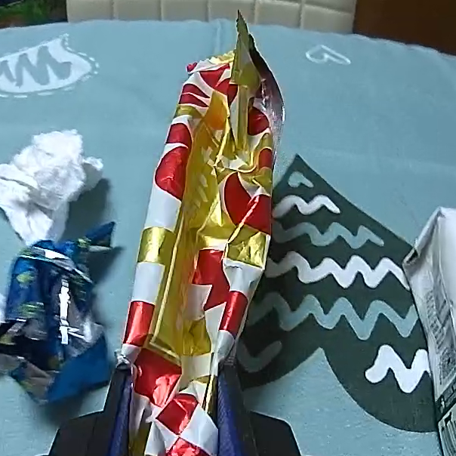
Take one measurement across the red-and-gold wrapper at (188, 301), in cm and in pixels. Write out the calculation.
Physical size ≈ 3.1 cm
Edge pixels: (133, 291), (245, 313)
Apparent size = √((245 − 133)² + (313 − 291)²) = 114 px
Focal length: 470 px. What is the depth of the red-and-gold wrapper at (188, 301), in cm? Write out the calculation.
Depth = focal length × physical size ÷ apparent size = 470 × 3.1 ÷ 114 = 12.8 cm
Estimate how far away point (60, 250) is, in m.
0.181
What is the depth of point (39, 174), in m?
0.213
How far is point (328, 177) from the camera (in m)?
0.250
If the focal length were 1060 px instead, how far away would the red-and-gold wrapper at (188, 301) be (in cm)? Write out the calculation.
Depth = focal length × physical size ÷ apparent size = 1060 × 3.1 ÷ 114 = 28.8 cm
